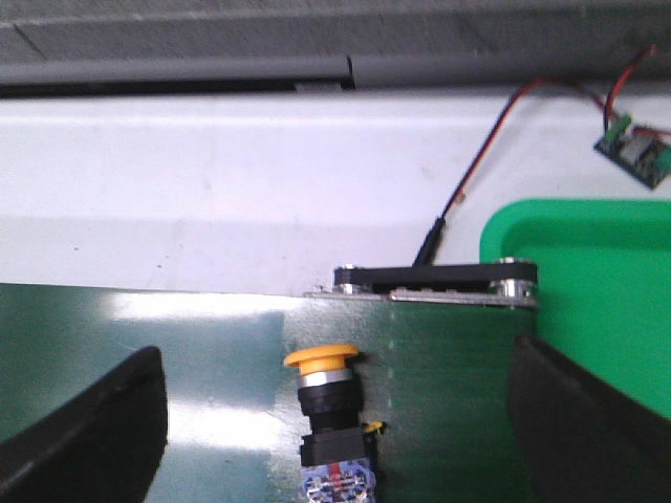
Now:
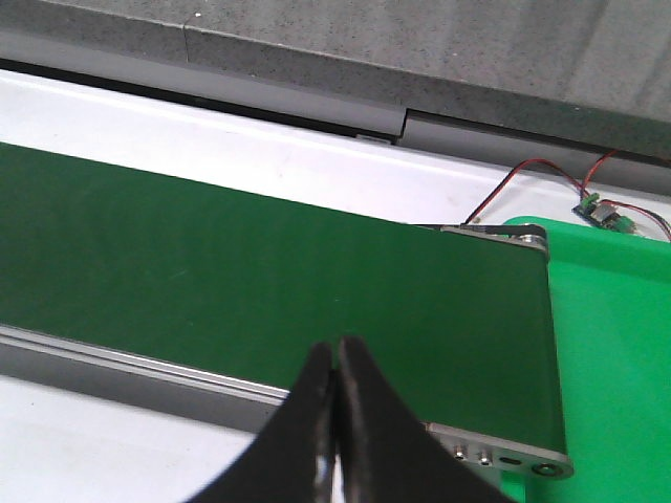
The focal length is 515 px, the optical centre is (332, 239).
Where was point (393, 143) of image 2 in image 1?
[345, 85]
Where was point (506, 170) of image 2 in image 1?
[504, 95]
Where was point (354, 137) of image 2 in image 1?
[294, 91]
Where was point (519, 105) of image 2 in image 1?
[495, 26]
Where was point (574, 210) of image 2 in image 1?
[596, 147]
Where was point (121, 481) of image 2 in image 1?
out of view
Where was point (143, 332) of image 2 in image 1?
out of view
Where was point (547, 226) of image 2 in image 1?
[549, 210]
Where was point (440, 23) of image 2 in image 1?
out of view
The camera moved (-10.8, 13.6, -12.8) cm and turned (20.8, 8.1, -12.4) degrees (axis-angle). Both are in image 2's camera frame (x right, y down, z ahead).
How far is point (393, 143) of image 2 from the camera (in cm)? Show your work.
In image 1: (345, 85)
Lens distortion: small
Corrected for the turn = (345, 85) rotated by (-20.8, -8.1, 12.4) degrees = (284, 273)
Shift in y = 273 − 143 = 130 px
Pixels from centre = 273 − 239 = 34 px
Depth = (focal length × move down − pixels from centre × move ahead) / shift = (515 × 13.6 − 34 × (-12.8)) / 130 = (7004 − (-435.2)) / 130 = 7439.2 / 130 = 57.2 cm
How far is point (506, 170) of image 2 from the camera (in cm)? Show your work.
In image 1: (504, 95)
Lens distortion: small
Corrected for the turn = (504, 95) rotated by (-20.8, -8.1, 12.4) degrees = (429, 316)
Shift in y = 316 − 170 = 146 px
Pixels from centre = 316 − 239 = 77 px
Depth = (focal length × move down − pixels from centre × move ahead) / shift = (515 × 13.6 − 77 × (-12.8)) / 146 = (7004 − (-985.6)) / 146 = 7989.6 / 146 = 54.7 cm
